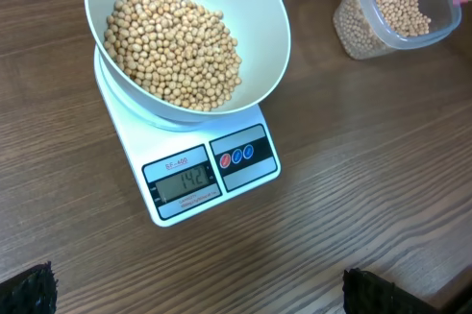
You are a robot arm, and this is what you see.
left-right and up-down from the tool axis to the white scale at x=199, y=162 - left: 0.7 centimetres; down: 5.4 centimetres
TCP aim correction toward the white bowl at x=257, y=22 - right: 4.8 centimetres; up: 7.1 centimetres
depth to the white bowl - 29.6 centimetres
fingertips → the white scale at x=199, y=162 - 21.8 centimetres
